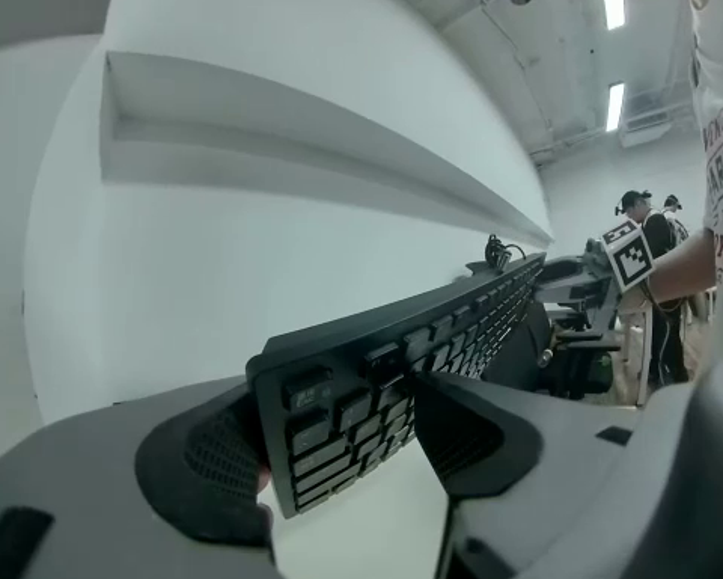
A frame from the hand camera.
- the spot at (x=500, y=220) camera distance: 60.2 inches
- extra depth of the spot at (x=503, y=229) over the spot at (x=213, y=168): 46.9 inches
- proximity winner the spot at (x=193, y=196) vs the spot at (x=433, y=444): the spot at (x=433, y=444)
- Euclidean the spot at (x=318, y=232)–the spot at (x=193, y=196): 11.0 inches
